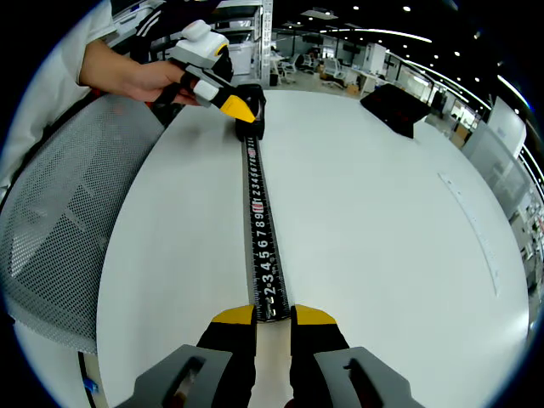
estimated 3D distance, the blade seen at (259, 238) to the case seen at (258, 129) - 7.0 inches
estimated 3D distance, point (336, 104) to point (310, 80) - 166.4 inches
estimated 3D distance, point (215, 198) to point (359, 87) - 192.4 inches
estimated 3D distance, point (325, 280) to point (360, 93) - 189.3 inches
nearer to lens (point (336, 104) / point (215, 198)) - point (215, 198)
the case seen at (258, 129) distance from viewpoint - 9.7 inches
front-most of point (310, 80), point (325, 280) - point (325, 280)
